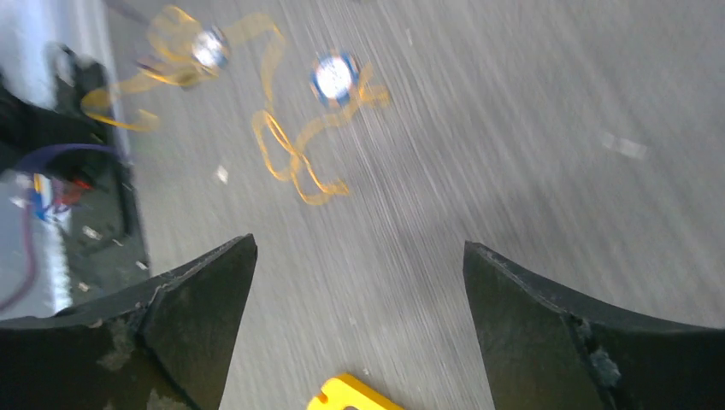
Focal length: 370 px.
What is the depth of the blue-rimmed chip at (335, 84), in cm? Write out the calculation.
True size ~ 4.5 cm
Opposite edges: (335, 53), (335, 107)
Size in the image = 107 - 53 = 54 px
Distance from the camera = focal length * true size / size in the image = 370 * 4.5 / 54 = 30.8 cm
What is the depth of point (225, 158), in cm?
32.0
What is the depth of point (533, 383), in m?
0.088
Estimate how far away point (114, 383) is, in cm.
6.8
